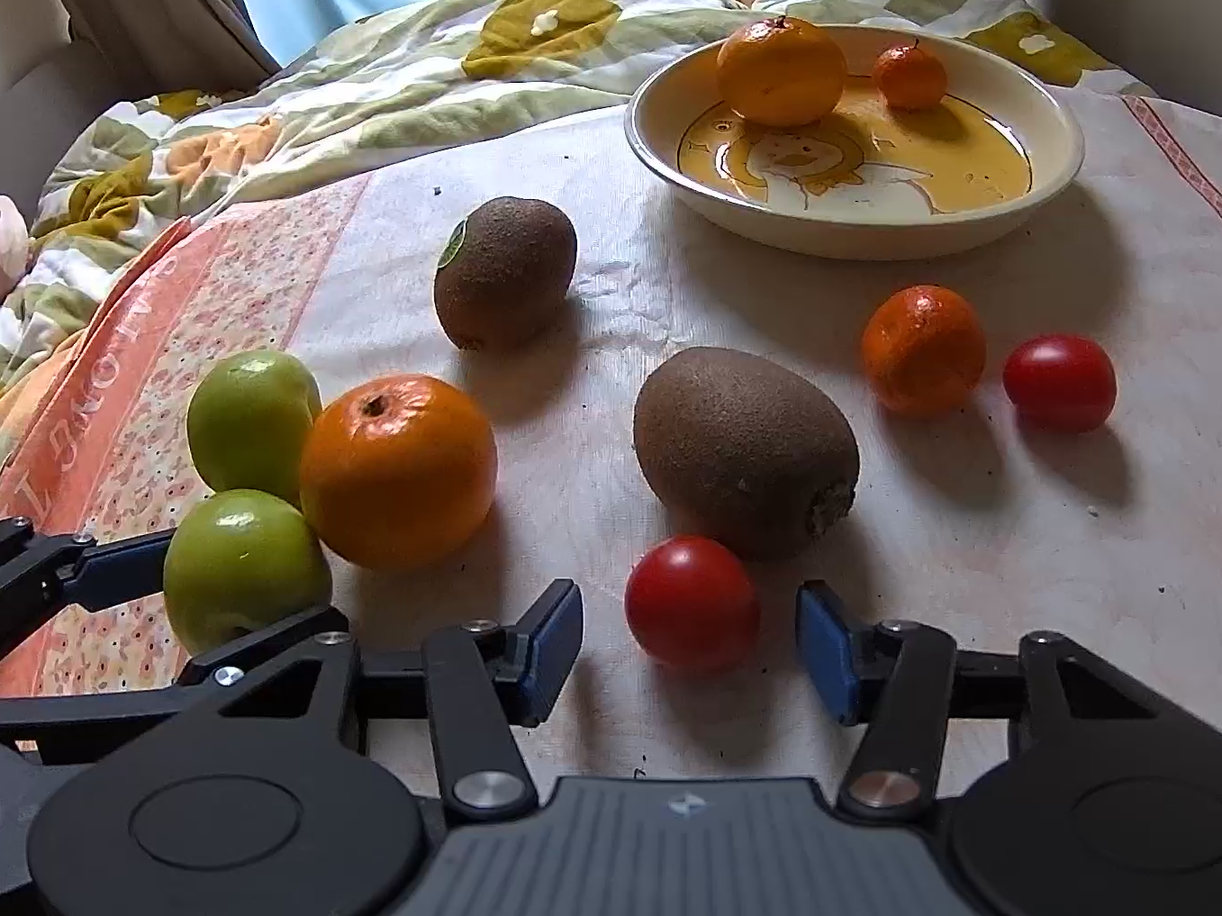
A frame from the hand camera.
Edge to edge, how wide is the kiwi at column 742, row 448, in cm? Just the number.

4.5

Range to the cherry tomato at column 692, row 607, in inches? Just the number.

5.0

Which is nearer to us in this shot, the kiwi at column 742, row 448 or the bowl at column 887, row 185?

kiwi

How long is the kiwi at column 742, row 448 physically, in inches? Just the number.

2.5

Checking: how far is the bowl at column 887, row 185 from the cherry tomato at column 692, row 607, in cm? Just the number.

20.5

